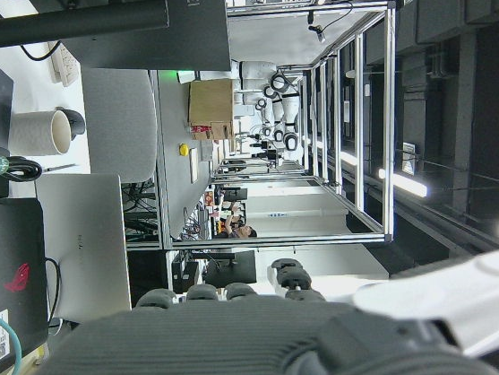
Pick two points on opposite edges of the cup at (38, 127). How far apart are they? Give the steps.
Actual span: about 7.9 cm
Edges: (37, 112), (40, 155)
Span in the image = sqrt((40 - 37)^2 + (155 - 112)^2) = 43 px
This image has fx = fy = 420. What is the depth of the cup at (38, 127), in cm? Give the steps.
Depth = focal length * actual span / span in the image = 420 * 7.9 / 43 = 77.2 cm
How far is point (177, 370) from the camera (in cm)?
8.5
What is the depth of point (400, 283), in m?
0.103
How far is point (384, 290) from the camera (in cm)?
10.0
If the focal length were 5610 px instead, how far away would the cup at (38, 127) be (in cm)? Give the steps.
Depth = focal length * actual span / span in the image = 5610 * 7.9 / 43 = 1030.7 cm
